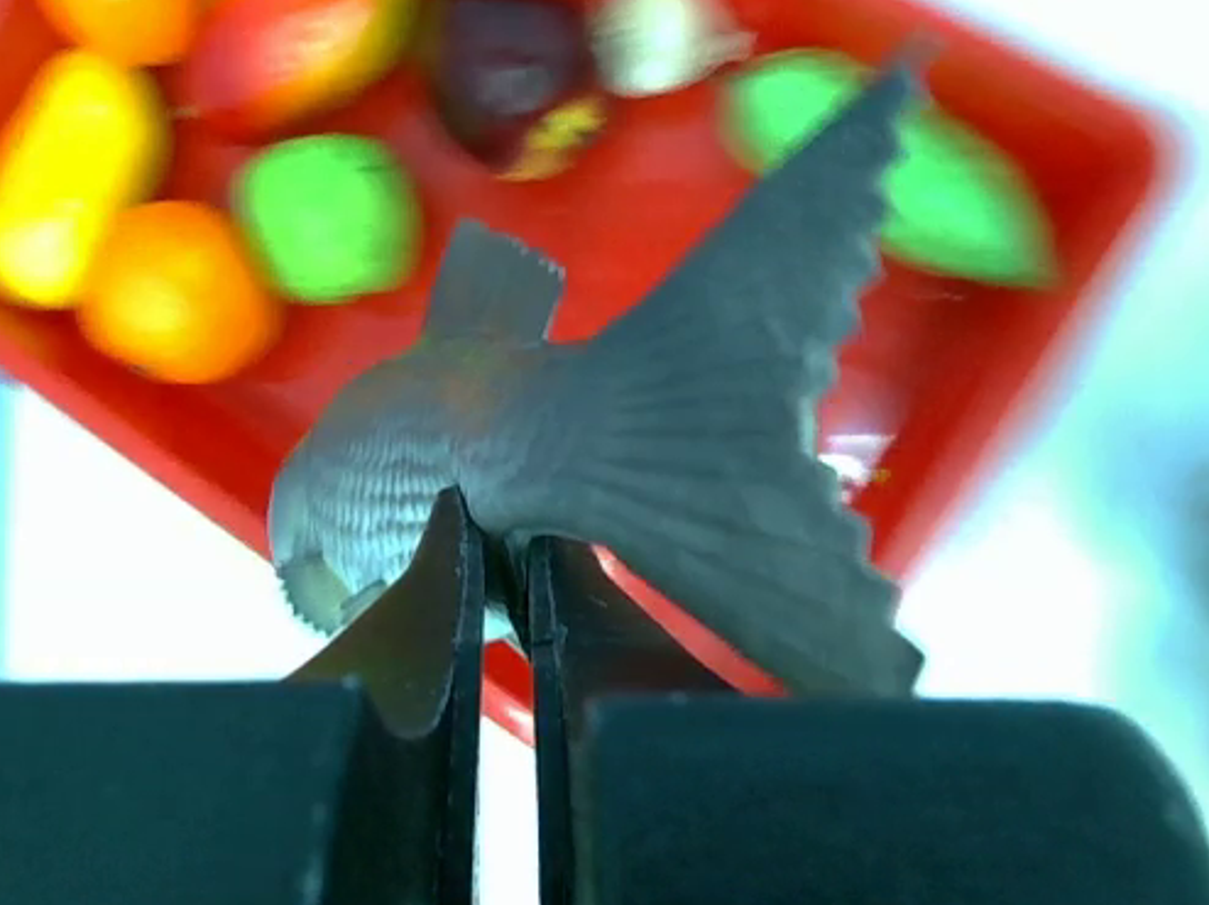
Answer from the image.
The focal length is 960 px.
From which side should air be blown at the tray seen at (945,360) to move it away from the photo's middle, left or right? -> left
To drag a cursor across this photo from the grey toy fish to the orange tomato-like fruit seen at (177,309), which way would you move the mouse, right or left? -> left
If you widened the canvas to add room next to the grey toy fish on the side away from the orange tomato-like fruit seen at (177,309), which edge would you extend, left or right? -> right
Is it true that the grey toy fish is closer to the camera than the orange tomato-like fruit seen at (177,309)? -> yes
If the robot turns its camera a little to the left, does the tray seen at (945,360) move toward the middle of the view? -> no
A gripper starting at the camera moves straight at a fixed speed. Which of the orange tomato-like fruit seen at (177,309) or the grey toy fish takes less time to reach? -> the grey toy fish
